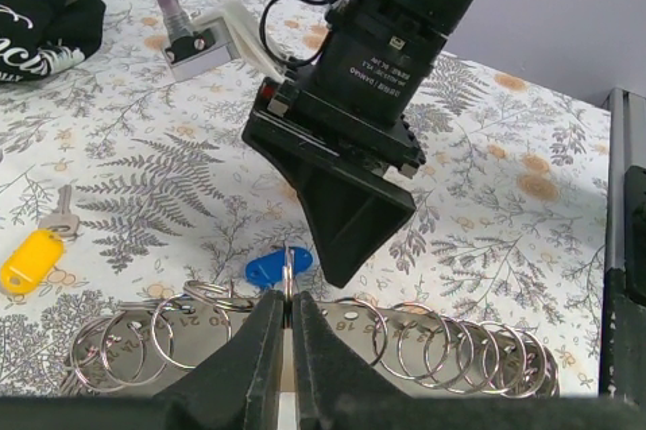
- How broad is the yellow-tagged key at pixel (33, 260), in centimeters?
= 2.3
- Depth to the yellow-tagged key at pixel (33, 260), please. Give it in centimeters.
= 31.0
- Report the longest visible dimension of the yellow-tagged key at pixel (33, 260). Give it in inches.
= 1.8
